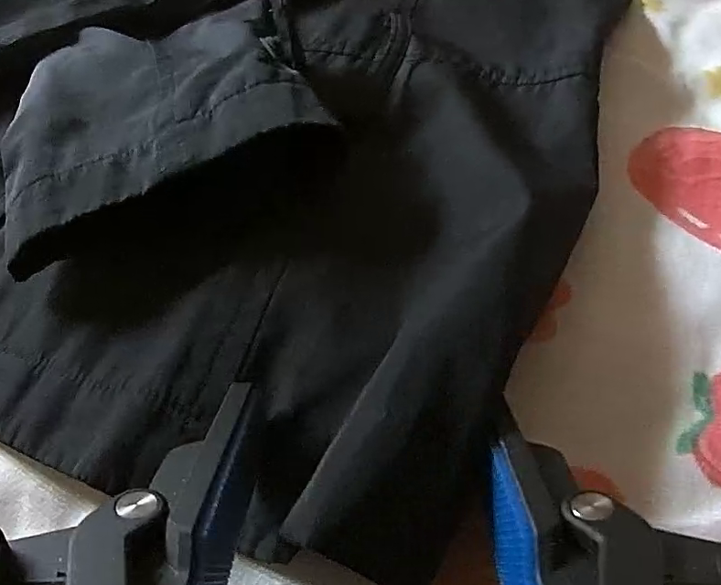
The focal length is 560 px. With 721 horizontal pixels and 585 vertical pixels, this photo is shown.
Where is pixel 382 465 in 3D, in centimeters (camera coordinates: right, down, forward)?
(0.4, 3.5, 10.9)

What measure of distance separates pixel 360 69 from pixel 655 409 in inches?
6.38

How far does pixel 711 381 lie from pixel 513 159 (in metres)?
0.090

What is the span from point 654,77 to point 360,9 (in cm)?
14.3

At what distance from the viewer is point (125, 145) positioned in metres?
0.155

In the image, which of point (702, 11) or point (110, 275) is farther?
point (702, 11)

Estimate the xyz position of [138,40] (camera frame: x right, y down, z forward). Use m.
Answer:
(-0.098, -0.109, 0.214)

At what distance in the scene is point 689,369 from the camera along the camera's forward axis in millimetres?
129

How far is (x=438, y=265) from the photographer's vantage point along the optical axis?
0.148m

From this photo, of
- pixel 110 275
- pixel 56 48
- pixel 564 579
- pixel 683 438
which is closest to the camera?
pixel 564 579

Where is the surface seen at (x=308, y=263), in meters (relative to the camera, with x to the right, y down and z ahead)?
(-0.014, -0.008, 0.152)

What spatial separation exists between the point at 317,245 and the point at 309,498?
73mm

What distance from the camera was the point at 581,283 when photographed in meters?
0.152

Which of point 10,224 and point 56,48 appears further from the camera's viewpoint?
point 56,48

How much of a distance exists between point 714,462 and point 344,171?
13.5 cm

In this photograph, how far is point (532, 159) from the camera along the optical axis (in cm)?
17.0

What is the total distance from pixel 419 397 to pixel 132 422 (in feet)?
0.232

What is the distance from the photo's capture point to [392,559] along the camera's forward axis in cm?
10.3

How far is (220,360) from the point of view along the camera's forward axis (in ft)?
0.449

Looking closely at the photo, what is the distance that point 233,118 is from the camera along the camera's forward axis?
15.1 centimetres

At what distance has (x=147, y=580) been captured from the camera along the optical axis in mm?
68

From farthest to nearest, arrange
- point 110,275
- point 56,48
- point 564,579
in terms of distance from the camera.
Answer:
1. point 56,48
2. point 110,275
3. point 564,579

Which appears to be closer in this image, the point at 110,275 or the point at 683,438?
the point at 683,438
